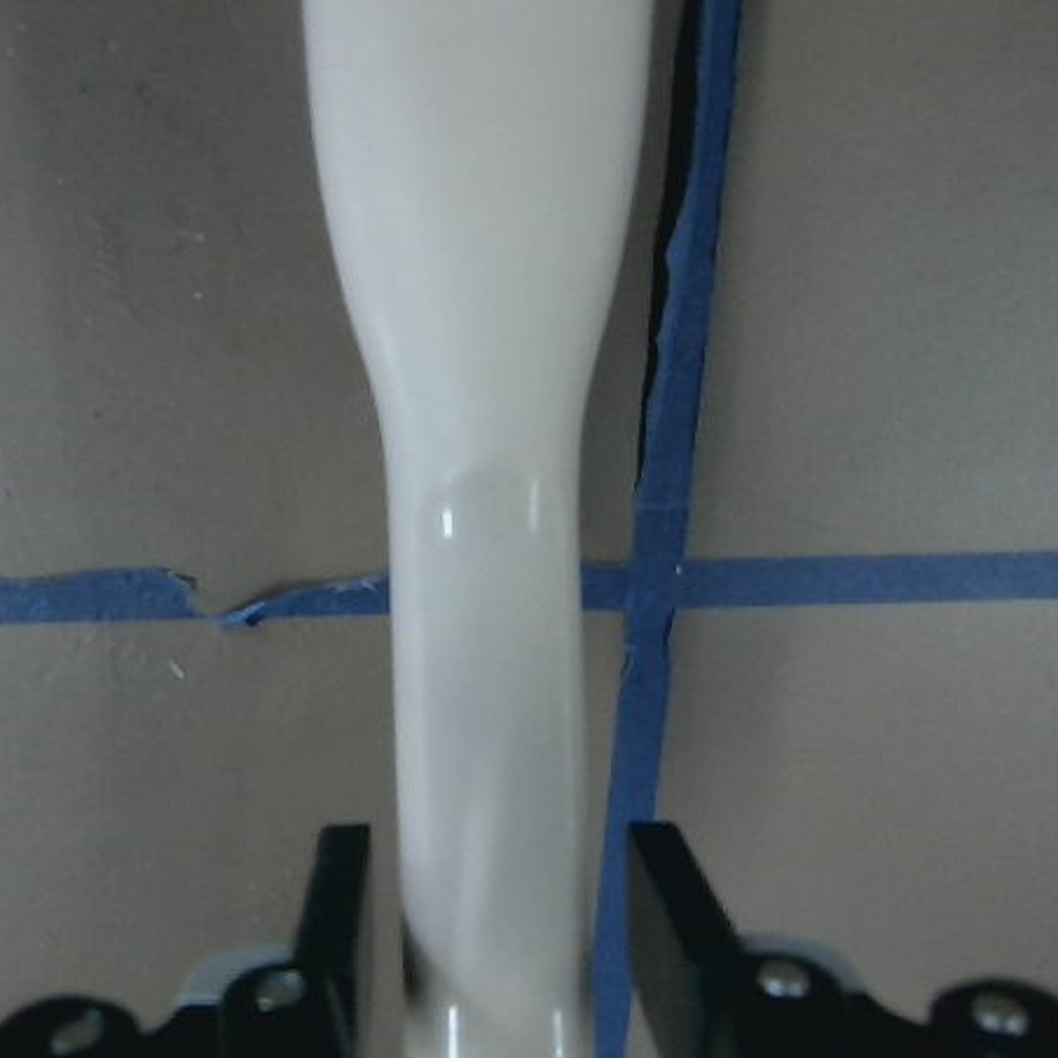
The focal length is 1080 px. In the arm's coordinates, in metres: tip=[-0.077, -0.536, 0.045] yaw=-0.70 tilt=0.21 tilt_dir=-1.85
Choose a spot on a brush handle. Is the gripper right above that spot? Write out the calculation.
Brush handle: at (478, 62)
Where the gripper would land: (501, 896)
Offset right in the picture ≈ -0.006 m
Offset up in the picture ≈ 0.114 m
Picture right, in the arm's axes = (cos(yaw), sin(yaw)) = (cos(-0.70), sin(-0.70)) = (0.765, -0.644)
Picture up, in the arm's axes = (-sin(yaw), cos(yaw)) = (0.644, 0.765)
Move = offset right · picture right + offset up · picture up = -0.006 · (0.765, -0.644) + 0.114 · (0.644, 0.765) = (0.069, 0.091) m
Target = tip + move = (-0.077, -0.536) + (0.069, 0.091) = (-0.008, -0.445) m
Distance to move = √(0.069² + 0.091²) = 0.114 m
Lined up (within 0.02 m)? 0.114 ≥ 0.02, so no
